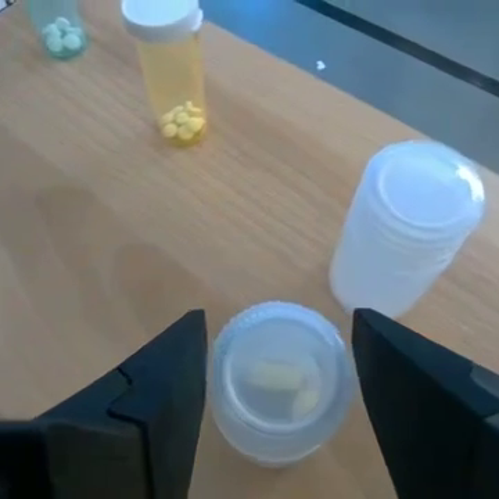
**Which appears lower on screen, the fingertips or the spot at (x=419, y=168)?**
the fingertips

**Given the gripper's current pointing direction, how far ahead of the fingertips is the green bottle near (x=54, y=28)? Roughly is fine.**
15 centimetres

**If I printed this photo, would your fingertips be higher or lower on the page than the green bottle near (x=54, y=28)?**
lower

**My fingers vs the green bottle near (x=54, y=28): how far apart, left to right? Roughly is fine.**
11 centimetres to the left

